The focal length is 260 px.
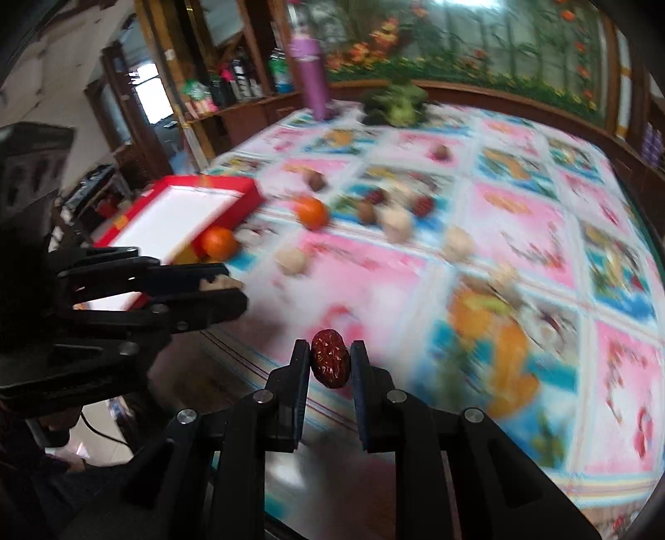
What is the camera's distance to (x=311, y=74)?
427 millimetres

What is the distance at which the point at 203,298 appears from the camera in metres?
0.111

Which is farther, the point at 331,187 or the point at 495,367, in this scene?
the point at 331,187

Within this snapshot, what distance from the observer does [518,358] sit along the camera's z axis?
12.7 cm

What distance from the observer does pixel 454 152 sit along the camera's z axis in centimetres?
31.0

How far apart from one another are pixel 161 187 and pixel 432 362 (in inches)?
20.00

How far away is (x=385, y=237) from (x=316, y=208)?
68 mm

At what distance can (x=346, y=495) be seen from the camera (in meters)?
0.100

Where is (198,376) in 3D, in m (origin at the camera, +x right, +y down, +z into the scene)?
(-0.096, 0.070, 0.162)

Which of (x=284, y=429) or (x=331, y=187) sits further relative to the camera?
(x=331, y=187)

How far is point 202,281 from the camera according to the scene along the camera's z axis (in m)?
0.138

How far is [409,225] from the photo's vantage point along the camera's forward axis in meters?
0.194

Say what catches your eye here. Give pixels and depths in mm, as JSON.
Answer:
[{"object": "patterned cloth", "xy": [520, 216], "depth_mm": 207}, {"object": "wrinkled red date", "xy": [331, 364], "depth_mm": 114}]

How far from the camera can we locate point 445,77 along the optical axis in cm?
86.2

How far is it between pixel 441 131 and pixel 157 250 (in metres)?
0.495

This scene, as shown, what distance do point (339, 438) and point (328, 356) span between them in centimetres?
5.3

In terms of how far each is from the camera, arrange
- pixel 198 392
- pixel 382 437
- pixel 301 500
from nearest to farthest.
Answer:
pixel 382 437, pixel 301 500, pixel 198 392

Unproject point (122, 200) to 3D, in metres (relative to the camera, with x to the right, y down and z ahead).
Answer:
(-3.235, -1.261, 2.886)
